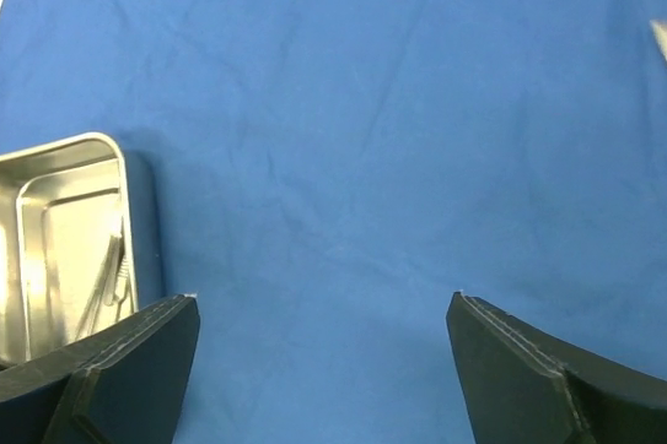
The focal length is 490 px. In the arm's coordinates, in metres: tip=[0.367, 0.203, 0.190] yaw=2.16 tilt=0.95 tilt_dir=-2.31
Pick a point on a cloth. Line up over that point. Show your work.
Cloth: at (378, 130)
Spot straight below the gripper: (404, 279)
Gap right in the image ≈ -0.017 m
Gap up in the image ≈ 0.101 m
Image right, in the arm's axes = (cos(yaw), sin(yaw)) = (cos(2.16), sin(2.16)) = (-0.556, 0.831)
Image up, in the arm's axes = (-sin(yaw), cos(yaw)) = (-0.831, -0.556)
Move = gap right × image right + gap up × image up = -0.017 × (-0.556, 0.831) + 0.101 × (-0.831, -0.556) = (-0.074, -0.070) m
New position = tip + move = (0.367, 0.203) + (-0.074, -0.070) = (0.293, 0.133) m
Distance to move = √((-0.074)² + (-0.070)²) = 0.102 m
Lined up before moving (within 0.02 m)? 0.102 ≥ 0.02, so no
